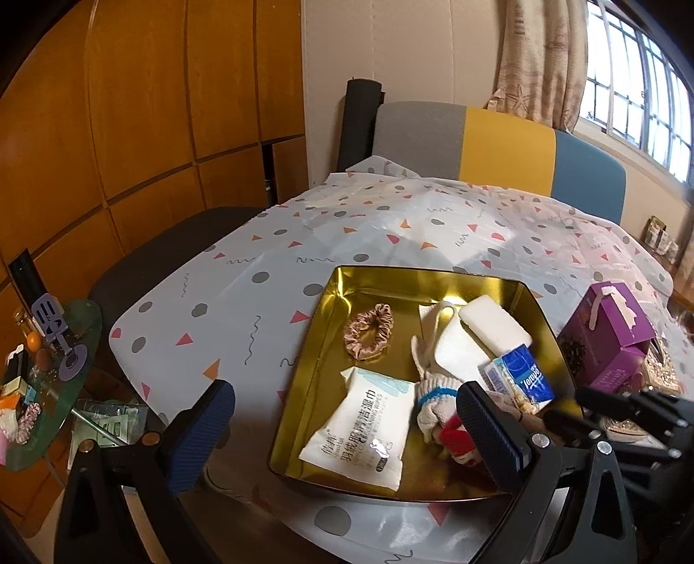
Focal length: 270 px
Camera distance of the spot at (146, 344)? 32.4 cm
So which is further, the spot at (197, 233) or the spot at (203, 352)? The spot at (197, 233)
Range to the spot at (561, 375)? 21.1 cm
The spot at (146, 136) — depth? 55.6 cm
Distance of the spot at (249, 278) from the lens? 44.7 cm
How far back from the lens is the spot at (454, 216)? 57.6 cm
Between the spot at (454, 216) and the spot at (197, 233), what's the distance? 68.2 cm
